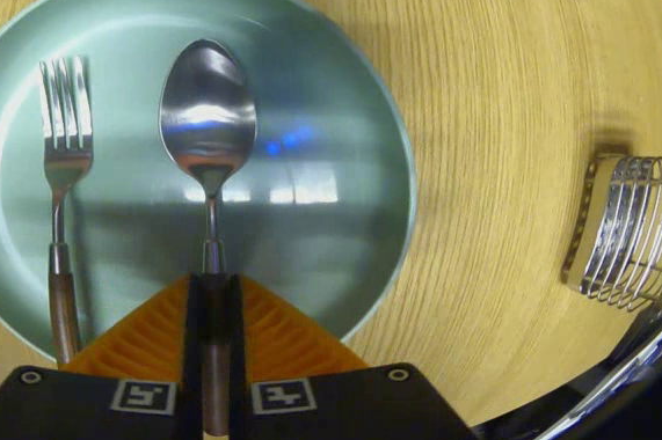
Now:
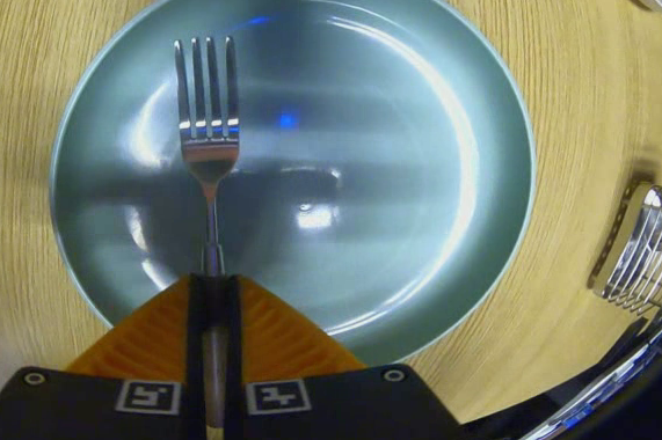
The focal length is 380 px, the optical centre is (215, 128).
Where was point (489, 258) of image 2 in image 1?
[383, 255]
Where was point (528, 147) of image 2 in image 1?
[402, 124]
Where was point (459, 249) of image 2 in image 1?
[349, 246]
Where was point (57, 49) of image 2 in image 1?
out of view
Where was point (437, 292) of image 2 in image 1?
[330, 294]
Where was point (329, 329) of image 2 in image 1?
hidden
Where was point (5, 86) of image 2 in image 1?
out of view
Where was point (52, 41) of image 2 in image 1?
out of view
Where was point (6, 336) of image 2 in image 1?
out of view
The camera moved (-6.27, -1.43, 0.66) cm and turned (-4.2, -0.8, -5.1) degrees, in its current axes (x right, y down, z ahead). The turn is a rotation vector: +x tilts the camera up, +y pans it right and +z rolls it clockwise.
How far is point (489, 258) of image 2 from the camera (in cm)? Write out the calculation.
Match in image 1: (383, 255)
Lens distortion: too large to triangulate
Depth by eye ≈ 13.3 cm
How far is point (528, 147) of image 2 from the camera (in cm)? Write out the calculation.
Match in image 1: (402, 124)
Lens distortion: too large to triangulate
Depth by eye ≈ 12.3 cm
